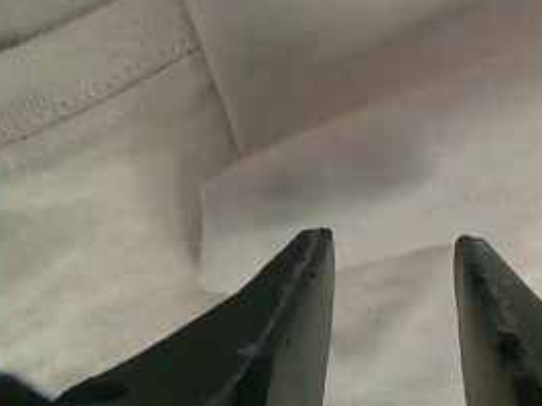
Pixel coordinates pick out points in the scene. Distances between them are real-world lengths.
Straight-line distance, the point at (187, 204) to the point at (325, 92): 4.0 centimeters.
The estimated depth of the point at (80, 297) from the camera is 18.6 centimeters.
From the viewpoint of this photo, the point at (153, 199) is 18.0 centimeters away.
The camera is separated from the point at (457, 232) by 19.9 centimeters.
Looking through the camera, the point at (441, 210) is about 17.8 centimeters away.
